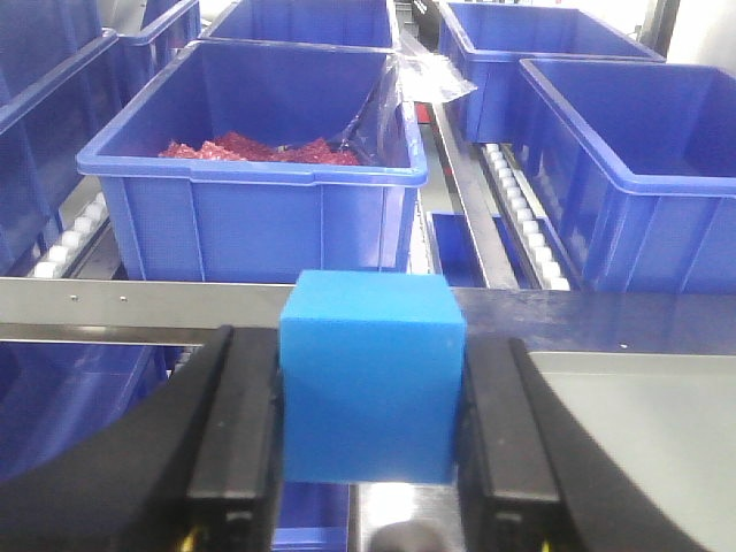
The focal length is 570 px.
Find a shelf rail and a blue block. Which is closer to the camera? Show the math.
Shelf rail: at (115, 300), depth: about 65.4 cm
Blue block: at (370, 368), depth: about 10.5 cm
Compare the depths: 10.5 < 65.4
Closer: blue block
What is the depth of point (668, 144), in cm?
101.4
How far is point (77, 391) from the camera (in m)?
1.042
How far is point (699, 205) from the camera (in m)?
0.593
